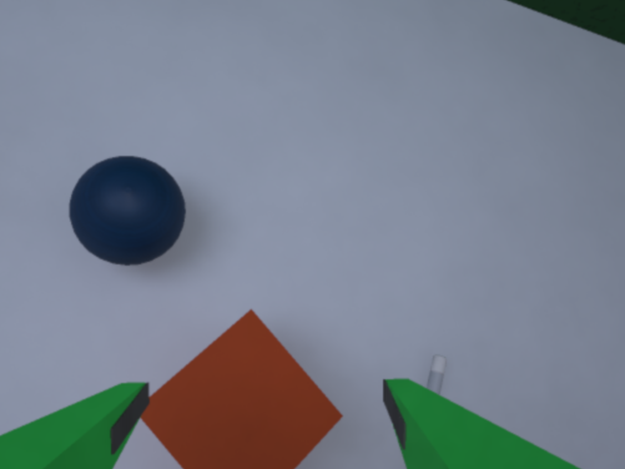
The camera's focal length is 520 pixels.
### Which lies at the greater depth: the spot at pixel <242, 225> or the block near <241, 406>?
The spot at pixel <242, 225>.

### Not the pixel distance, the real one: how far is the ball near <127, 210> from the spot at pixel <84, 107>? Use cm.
10.1 cm.

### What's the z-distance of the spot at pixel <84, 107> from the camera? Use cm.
29.8 cm.

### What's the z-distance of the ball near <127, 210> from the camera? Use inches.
9.2 in.

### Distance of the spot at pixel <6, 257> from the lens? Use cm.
26.2 cm.

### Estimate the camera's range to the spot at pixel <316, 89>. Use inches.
13.8 in.

